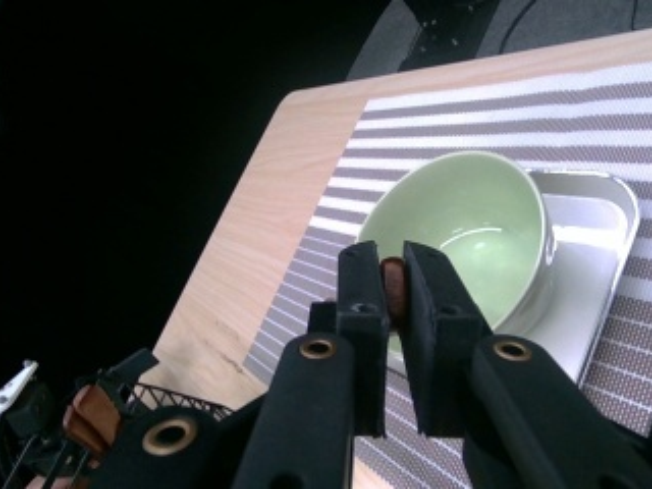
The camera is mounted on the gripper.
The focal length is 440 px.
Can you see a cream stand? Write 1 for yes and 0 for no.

0

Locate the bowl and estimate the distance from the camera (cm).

(467, 229), 29 cm

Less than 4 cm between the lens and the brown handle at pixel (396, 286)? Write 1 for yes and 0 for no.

0

